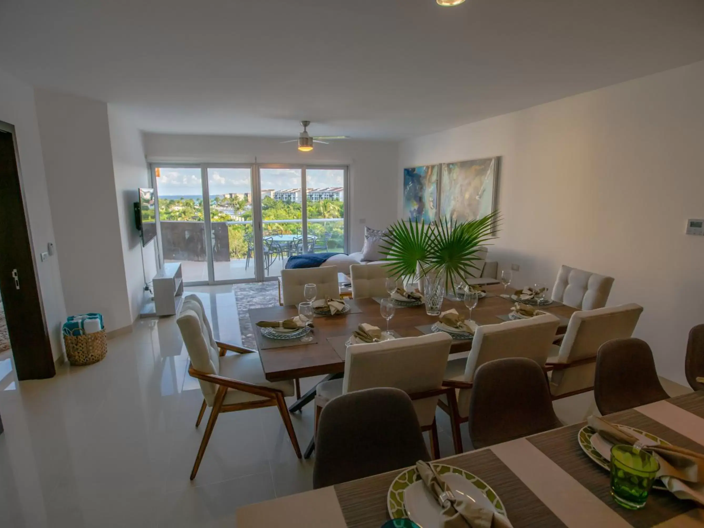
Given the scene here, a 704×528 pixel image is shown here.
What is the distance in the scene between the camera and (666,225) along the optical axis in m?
2.90

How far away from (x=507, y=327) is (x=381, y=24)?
172 cm

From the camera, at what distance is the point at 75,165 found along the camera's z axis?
11.5 ft

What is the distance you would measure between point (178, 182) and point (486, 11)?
5420 millimetres

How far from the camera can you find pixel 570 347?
2116 millimetres

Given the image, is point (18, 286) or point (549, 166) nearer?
point (18, 286)

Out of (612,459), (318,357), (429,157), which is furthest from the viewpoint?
(429,157)

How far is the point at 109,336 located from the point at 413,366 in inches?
145

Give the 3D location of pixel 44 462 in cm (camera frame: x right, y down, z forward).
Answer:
(-183, 118, 216)

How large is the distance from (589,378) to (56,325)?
14.1ft

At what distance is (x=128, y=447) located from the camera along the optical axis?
2.30m

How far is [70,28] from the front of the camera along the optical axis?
1.96m

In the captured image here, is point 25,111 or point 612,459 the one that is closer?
point 612,459

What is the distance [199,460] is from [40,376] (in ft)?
6.96

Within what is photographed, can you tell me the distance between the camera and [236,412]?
271cm

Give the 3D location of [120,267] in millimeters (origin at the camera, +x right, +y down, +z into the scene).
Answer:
(-2490, 34, 3909)

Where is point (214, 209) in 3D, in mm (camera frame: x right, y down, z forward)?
(-2323, -928, 6161)

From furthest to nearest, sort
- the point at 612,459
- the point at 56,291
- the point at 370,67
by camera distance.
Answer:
the point at 56,291, the point at 370,67, the point at 612,459

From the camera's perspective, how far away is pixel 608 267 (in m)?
3.34

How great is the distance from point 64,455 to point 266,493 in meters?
1.32

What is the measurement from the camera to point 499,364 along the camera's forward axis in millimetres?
1562

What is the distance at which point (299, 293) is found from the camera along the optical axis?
9.73ft

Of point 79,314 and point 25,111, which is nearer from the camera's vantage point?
point 25,111
